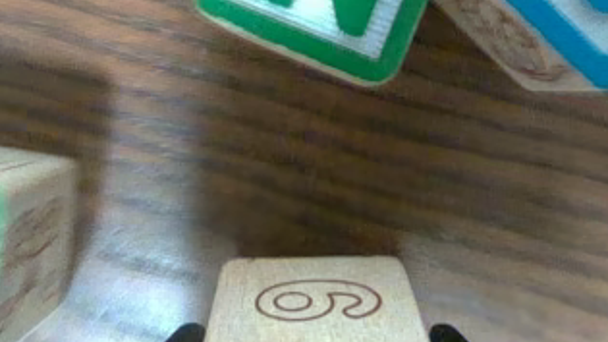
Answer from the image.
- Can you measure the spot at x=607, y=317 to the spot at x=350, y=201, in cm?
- Just about 5.4 cm.
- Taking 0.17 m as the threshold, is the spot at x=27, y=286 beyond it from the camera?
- Nope
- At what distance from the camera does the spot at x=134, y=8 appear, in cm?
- Approximately 11.4 cm.
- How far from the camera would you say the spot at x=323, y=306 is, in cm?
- Its depth is about 9.4 cm.
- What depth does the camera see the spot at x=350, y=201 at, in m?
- About 0.117 m.
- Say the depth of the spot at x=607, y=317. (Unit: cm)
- It's 11.9 cm away.
